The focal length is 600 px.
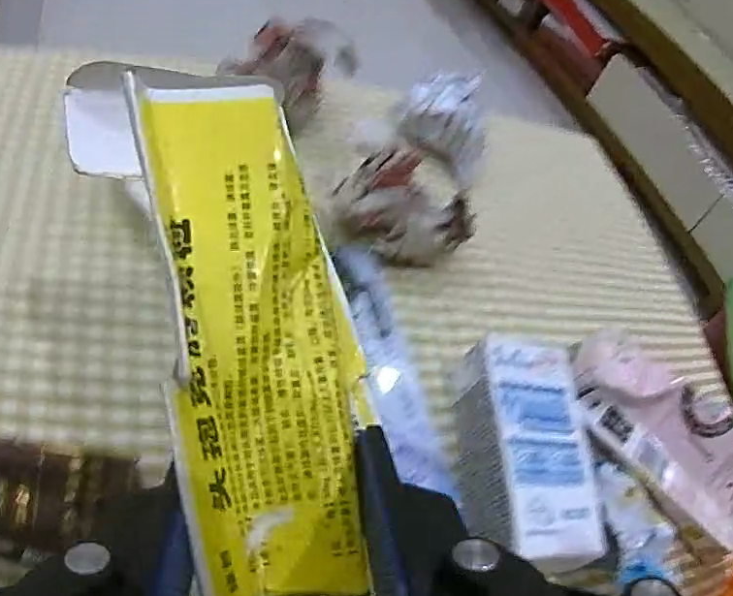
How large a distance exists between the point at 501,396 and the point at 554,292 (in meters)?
0.143

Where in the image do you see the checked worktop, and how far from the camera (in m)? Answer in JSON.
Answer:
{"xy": [18, 266], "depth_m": 0.255}

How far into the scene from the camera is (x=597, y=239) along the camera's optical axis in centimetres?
44.3

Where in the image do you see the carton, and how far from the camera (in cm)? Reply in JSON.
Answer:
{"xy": [260, 317], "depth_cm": 10.6}

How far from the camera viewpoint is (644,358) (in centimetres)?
31.4

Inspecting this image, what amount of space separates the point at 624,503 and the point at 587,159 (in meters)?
0.352

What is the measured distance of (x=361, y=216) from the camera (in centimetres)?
32.1

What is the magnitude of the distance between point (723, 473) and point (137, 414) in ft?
1.048

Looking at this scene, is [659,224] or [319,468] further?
[659,224]

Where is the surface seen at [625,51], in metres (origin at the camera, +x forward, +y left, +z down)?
(1.404, -0.715, -0.649)

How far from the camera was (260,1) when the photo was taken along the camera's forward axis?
1.435 meters

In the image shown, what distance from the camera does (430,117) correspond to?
39.7 centimetres

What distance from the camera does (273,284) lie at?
0.110 m

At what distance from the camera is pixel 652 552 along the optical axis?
0.770ft

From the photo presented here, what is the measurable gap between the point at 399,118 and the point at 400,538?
38.3 centimetres

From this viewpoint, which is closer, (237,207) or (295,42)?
(237,207)

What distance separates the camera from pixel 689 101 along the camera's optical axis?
1.242m

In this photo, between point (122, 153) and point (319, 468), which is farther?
point (122, 153)

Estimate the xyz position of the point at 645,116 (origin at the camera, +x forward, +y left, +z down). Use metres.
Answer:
(1.352, -0.718, -0.450)
